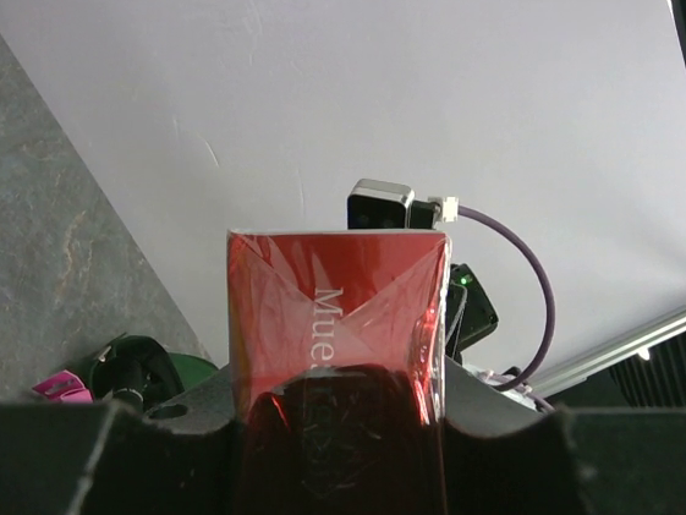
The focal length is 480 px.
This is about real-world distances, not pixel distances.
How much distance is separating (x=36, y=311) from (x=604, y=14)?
0.891m

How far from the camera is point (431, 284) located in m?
0.082

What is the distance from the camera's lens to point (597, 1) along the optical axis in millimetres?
748

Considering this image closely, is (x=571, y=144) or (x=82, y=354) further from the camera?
(x=571, y=144)

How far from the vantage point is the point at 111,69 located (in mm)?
707

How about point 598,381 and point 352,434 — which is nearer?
point 352,434

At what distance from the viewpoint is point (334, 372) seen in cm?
7.7

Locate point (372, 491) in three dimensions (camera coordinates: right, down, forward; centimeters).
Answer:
(0.5, 3.6, 7.3)

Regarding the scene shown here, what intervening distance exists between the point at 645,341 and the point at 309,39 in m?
0.819

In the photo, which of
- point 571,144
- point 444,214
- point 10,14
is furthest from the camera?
point 571,144

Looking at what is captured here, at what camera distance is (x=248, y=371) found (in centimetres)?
7.8

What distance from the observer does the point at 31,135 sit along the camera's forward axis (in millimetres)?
602

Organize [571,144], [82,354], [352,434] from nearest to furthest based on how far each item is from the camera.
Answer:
[352,434] < [82,354] < [571,144]

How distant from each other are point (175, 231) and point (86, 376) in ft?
1.150

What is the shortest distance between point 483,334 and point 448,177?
1.529ft

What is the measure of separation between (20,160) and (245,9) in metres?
0.374

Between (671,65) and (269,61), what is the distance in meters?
0.665

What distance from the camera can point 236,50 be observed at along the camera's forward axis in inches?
28.37

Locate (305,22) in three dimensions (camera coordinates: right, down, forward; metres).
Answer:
(-0.057, -0.353, 0.717)

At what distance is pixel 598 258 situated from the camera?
874mm

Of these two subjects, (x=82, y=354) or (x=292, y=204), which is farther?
(x=292, y=204)

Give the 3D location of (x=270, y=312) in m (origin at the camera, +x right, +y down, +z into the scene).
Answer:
(-0.012, 0.009, 0.080)

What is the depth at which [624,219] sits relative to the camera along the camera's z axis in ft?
2.810
